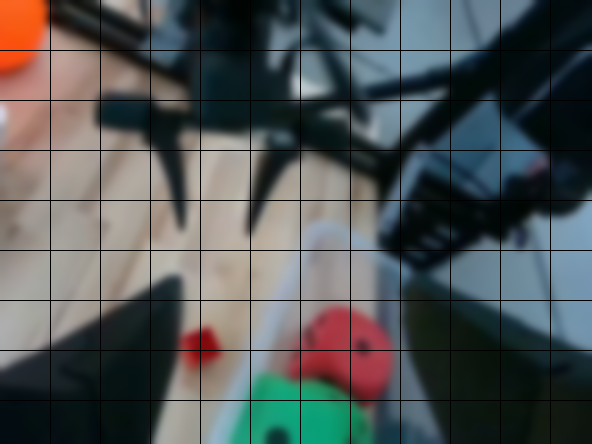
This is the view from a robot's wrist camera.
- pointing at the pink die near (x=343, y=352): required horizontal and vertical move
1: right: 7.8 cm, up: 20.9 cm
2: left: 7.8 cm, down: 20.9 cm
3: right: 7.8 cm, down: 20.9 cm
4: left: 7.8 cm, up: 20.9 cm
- 3
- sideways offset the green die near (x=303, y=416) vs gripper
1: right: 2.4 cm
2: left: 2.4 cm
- 1
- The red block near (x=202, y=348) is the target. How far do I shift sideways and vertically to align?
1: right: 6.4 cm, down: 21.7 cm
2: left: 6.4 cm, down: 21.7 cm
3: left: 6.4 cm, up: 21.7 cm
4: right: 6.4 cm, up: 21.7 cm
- 2
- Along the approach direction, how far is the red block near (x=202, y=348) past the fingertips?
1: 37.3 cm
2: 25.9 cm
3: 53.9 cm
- 2
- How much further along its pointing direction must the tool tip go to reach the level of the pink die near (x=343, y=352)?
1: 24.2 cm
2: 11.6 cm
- 1
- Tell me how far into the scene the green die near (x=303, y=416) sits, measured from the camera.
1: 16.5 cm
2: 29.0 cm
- 2
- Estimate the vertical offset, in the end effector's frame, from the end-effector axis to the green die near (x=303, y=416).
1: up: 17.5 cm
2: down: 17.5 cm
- 2
